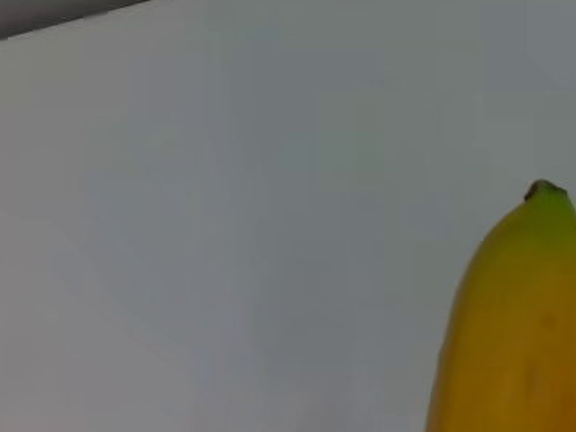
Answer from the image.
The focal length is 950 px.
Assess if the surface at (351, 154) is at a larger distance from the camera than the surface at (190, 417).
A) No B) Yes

B) Yes

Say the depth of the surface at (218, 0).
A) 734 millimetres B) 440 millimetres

B) 440 millimetres

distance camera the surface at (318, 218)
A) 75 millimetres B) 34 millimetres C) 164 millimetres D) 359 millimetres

D) 359 millimetres

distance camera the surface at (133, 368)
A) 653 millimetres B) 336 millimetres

B) 336 millimetres

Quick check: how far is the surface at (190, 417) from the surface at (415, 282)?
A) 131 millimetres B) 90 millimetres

B) 90 millimetres

